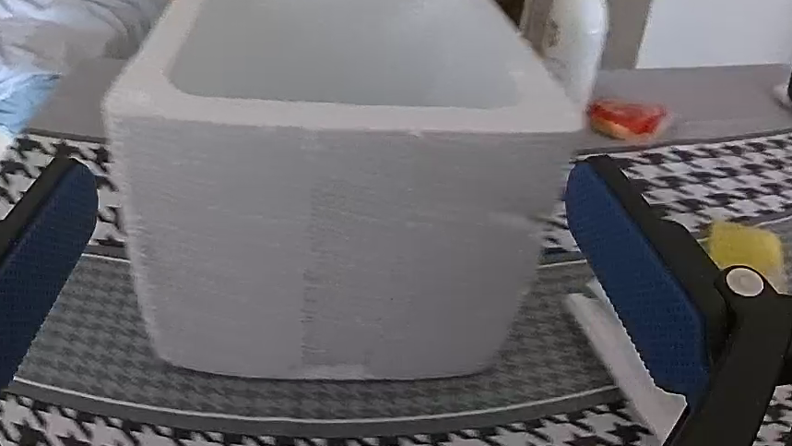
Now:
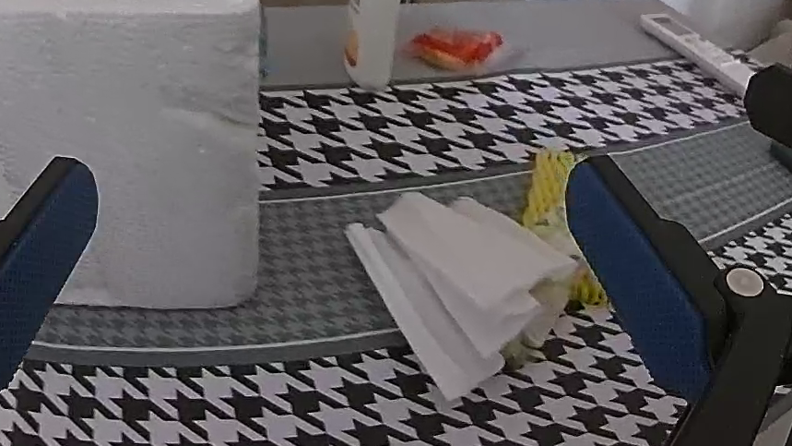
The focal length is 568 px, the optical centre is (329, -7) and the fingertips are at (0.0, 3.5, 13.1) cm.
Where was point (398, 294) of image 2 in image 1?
[615, 355]
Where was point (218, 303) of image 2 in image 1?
[460, 372]
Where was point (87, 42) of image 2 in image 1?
[437, 159]
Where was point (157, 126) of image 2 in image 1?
[480, 228]
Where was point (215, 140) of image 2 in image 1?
[527, 239]
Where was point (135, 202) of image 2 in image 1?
[434, 293]
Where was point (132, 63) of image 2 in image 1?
[475, 176]
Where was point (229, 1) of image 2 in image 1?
[567, 119]
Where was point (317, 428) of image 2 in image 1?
out of view
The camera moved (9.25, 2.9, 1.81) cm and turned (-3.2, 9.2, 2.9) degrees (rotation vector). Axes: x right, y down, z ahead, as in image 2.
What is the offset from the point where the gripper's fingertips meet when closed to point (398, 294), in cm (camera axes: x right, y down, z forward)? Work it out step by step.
In image 1: (615, 355)
Lens distortion: too large to triangulate
Depth by eye ≈ 24.6 cm
Right of the camera ≈ 3.3 cm
Down from the camera ≈ 14.5 cm
From the fingertips = (right, down, depth) - fingertips = (3.3, 14.5, 24.6) - (0.0, 3.5, 13.1) = (3.3, 11.0, 11.5) cm
Would closing now pinch that exact spot? no
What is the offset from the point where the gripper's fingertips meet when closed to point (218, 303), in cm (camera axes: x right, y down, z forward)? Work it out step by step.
In image 1: (460, 372)
Lens distortion: too large to triangulate
Depth by eye ≈ 24.3 cm
Right of the camera ≈ -5.4 cm
Down from the camera ≈ 15.0 cm
From the fingertips = (right, down, depth) - fingertips = (-5.4, 15.0, 24.3) - (0.0, 3.5, 13.1) = (-5.4, 11.5, 11.2) cm
Would closing now pinch that exact spot? no
